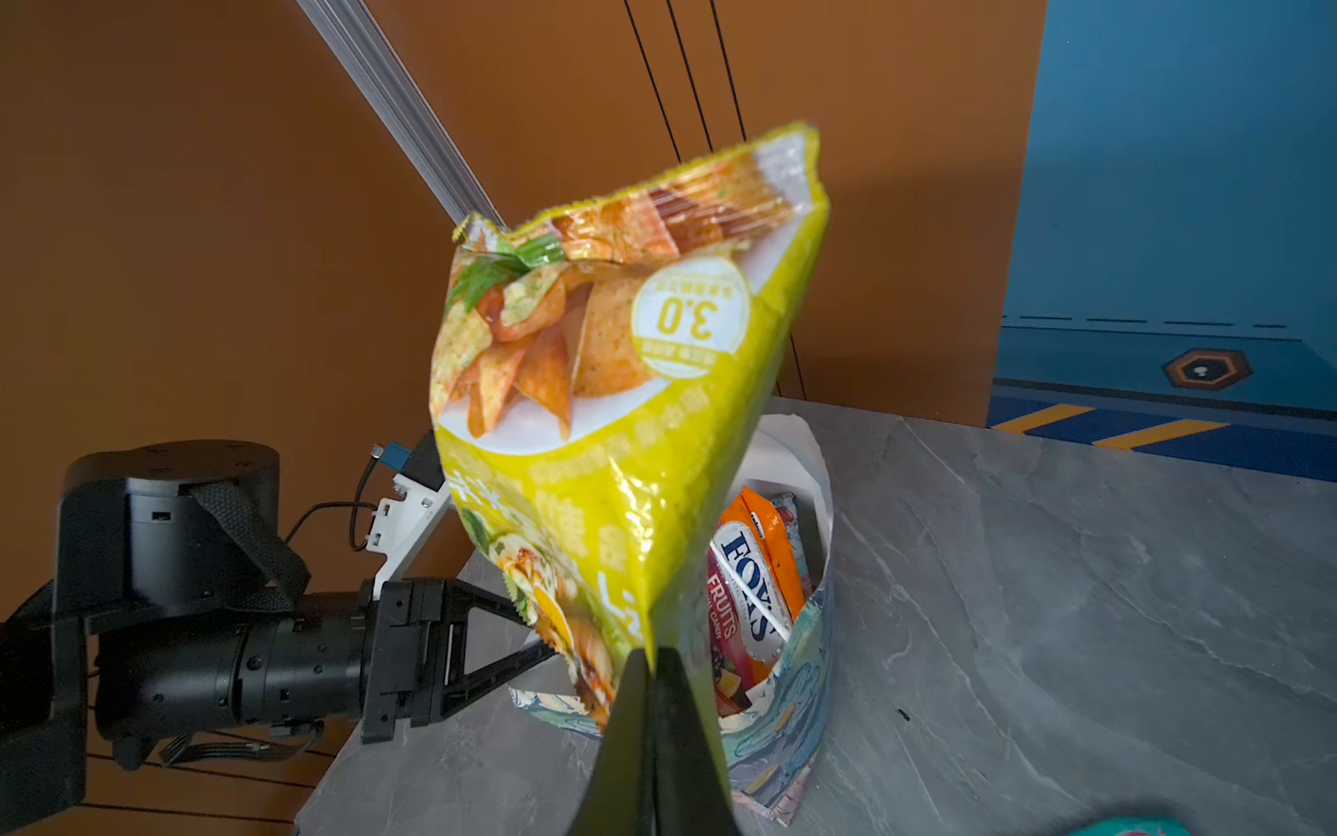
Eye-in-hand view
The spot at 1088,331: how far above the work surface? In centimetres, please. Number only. 14.0
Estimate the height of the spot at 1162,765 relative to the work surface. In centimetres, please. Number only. 0.0
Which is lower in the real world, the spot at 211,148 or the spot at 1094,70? spot at 1094,70
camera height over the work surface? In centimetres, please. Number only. 50.7
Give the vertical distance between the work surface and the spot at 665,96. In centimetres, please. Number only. 38.6
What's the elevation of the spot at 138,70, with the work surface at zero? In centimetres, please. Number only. 58.3
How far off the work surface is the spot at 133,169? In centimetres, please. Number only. 53.3
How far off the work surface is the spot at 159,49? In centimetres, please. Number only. 58.8
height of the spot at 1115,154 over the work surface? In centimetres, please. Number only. 28.6
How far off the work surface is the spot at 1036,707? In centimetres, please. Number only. 0.0
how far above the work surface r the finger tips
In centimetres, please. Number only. 41.1
